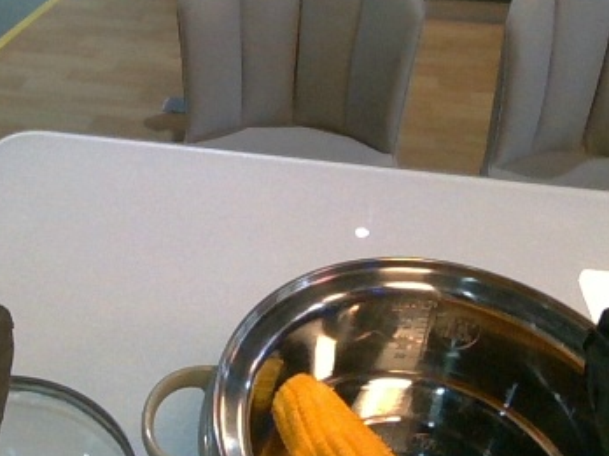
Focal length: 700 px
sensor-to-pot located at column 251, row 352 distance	393 mm
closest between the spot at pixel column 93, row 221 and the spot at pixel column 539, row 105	The spot at pixel column 93, row 221
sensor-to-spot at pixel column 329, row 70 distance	1449 mm
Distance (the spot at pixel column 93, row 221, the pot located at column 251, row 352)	374 mm
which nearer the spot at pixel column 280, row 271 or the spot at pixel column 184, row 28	The spot at pixel column 280, row 271
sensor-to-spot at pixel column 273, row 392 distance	408 mm
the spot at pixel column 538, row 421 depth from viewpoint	432 mm
